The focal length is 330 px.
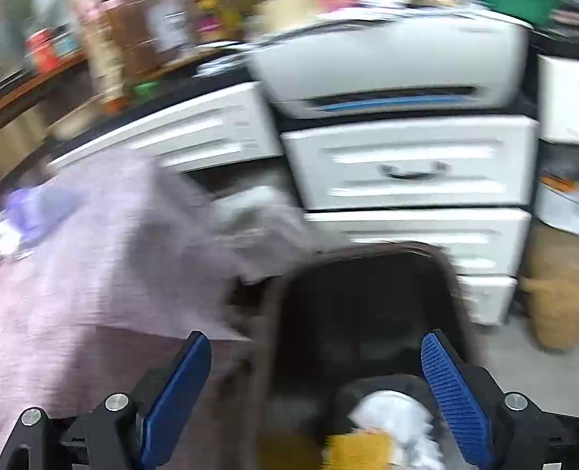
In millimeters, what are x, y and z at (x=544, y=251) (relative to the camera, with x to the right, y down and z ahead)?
(605, 31, 620)

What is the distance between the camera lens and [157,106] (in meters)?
0.620

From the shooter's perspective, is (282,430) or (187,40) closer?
(282,430)

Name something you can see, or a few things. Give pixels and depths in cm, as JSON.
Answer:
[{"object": "yellow scrap", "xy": [360, 456], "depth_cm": 40.0}, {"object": "dark trash bin", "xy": [445, 273], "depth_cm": 32.4}, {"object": "printer", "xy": [392, 59], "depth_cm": 40.1}]

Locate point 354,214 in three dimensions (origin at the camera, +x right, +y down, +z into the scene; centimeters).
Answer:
(12.6, -4.1, 64.4)

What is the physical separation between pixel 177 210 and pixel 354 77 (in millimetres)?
320

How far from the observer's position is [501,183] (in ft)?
1.630

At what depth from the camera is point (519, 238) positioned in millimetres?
537

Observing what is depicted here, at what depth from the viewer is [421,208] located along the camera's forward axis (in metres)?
0.595

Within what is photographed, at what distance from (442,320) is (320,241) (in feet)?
1.264

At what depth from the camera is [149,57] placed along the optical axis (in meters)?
0.786

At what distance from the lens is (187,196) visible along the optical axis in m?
0.367

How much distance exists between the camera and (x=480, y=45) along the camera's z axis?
33.8 centimetres

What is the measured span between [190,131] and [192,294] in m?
0.436

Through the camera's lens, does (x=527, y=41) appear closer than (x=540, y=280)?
Yes

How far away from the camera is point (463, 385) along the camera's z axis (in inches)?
2.92

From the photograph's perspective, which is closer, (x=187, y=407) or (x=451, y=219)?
(x=187, y=407)

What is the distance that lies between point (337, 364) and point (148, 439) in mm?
483
